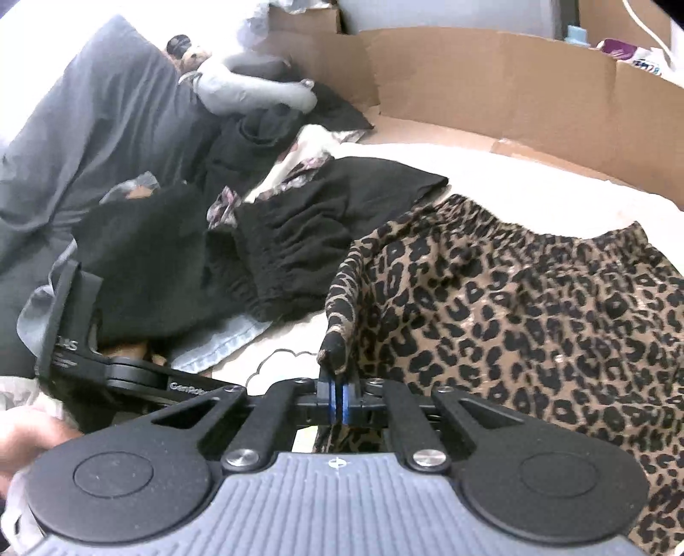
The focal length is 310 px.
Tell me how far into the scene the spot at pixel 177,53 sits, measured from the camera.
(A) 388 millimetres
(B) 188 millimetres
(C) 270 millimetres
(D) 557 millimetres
(D)

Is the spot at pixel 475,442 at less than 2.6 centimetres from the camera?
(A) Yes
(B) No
(B)

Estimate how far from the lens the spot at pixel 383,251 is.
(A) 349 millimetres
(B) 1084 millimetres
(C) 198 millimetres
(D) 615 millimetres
(A)

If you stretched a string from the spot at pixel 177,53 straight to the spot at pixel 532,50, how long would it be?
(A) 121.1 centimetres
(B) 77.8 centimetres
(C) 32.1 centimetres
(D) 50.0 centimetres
(B)

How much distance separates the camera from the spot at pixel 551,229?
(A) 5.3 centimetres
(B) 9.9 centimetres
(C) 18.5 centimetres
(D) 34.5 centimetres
(D)

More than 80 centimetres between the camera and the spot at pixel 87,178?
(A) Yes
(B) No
(B)

